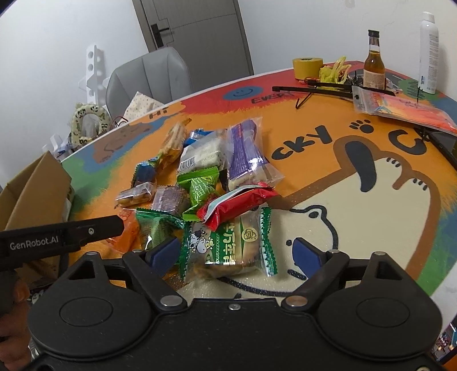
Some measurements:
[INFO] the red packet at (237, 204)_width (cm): 2.1
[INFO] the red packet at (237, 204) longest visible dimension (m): 0.063
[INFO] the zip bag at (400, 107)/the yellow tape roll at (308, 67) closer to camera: zip bag
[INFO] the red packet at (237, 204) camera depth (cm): 17.8
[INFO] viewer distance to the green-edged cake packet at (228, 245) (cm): 16.5
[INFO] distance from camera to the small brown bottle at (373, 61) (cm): 32.2
